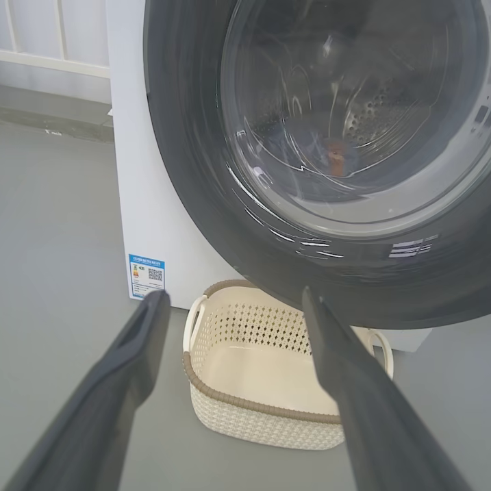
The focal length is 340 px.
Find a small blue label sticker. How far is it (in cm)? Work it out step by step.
Pixel: (146, 268)
Opposite edges: (130, 277), (164, 277)
Apparent span = 164 − 130 = 34 px
Real span ≈ 6.3 cm
Depth = focal length × real span ÷ apparent span = 340 × 6.3 ÷ 34 = 63.0 cm
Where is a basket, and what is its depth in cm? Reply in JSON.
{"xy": [244, 384], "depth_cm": 54.7}
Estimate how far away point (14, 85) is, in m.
1.174
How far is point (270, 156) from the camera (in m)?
0.448
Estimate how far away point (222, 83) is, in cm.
39.8
